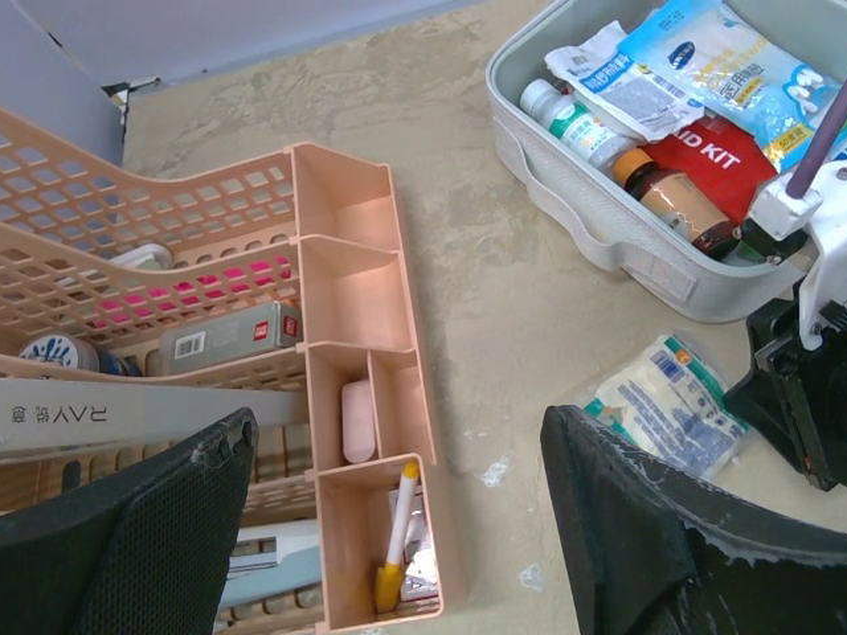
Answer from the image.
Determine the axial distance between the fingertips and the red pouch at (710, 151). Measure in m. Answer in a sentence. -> Measured along the approach axis, the fingertips are short of the red pouch at (710, 151) by 0.300 meters.
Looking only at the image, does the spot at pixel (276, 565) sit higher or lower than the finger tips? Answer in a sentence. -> In the image, the spot at pixel (276, 565) appears lower than the finger tips.
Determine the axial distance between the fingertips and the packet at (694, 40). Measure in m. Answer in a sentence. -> Measured along the approach axis, the fingertips are short of the packet at (694, 40) by 0.373 meters.
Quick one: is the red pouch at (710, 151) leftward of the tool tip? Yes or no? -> No.
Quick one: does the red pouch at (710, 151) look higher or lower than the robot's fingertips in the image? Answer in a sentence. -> The red pouch at (710, 151) is higher in the image.
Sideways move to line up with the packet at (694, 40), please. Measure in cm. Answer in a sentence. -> The left/right gap between the gripper fingers and the packet at (694, 40) measures 20.5 centimeters to the right.
